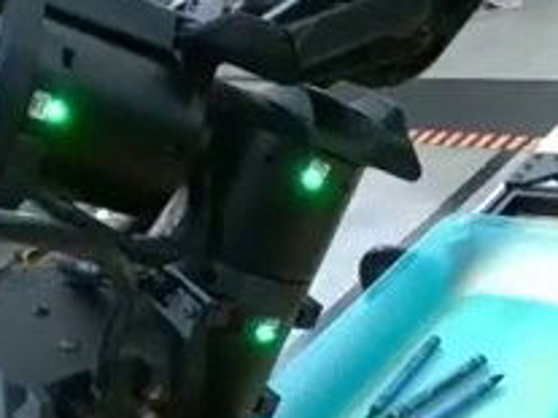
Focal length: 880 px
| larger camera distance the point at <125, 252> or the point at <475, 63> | The point at <475, 63>. |
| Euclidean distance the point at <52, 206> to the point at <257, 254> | 67 mm. |
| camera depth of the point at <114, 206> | 291 mm. |
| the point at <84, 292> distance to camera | 300 mm. |
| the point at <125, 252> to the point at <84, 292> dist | 21 mm. |
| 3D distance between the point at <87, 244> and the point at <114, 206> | 20 mm. |
